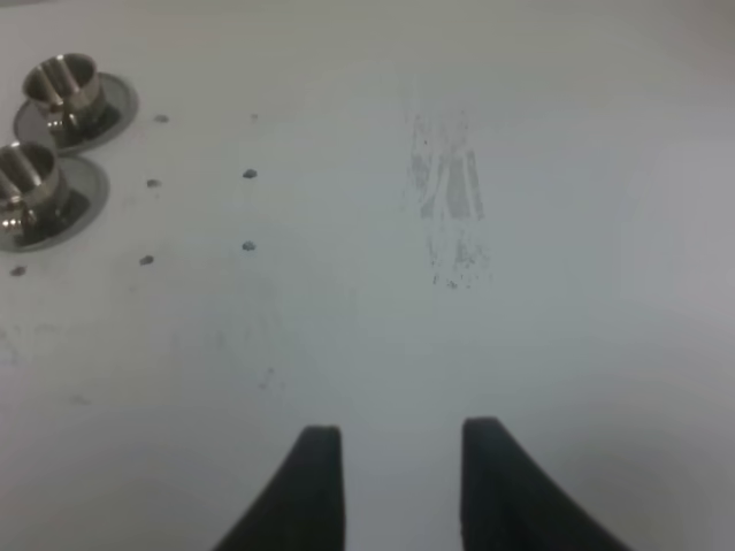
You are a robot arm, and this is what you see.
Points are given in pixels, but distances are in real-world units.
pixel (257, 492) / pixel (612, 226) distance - 0.28 m.
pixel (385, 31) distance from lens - 0.63 m.
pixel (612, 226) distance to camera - 0.47 m.
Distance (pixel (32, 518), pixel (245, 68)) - 0.40 m.
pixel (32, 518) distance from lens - 0.38 m.
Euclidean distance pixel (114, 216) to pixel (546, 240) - 0.31 m.
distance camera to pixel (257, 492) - 0.38 m.
